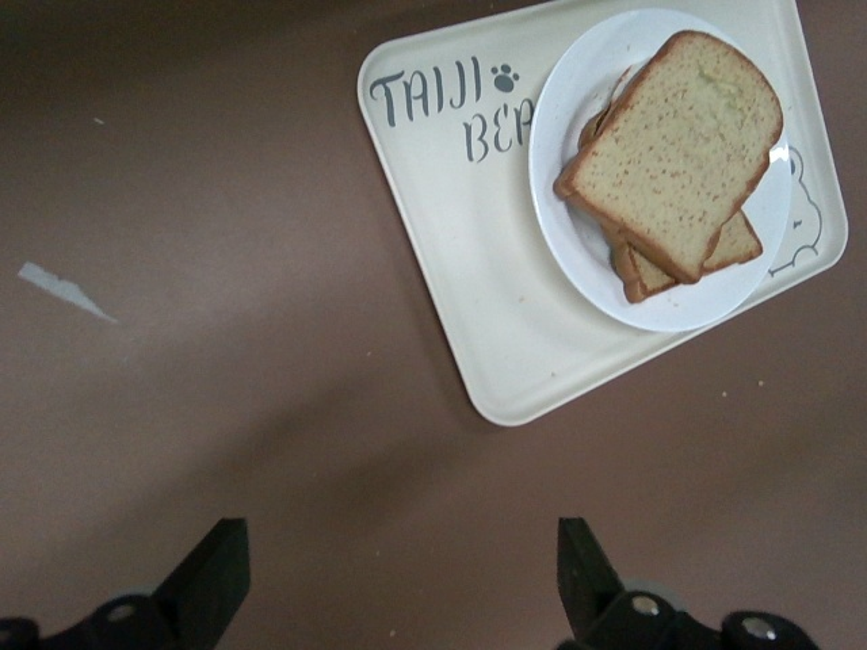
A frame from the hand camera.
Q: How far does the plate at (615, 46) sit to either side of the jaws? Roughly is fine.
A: 13 centimeters to the right
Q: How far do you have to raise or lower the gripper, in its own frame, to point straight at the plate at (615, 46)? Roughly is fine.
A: 24 centimeters up
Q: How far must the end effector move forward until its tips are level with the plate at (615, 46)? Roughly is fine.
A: 22 centimeters
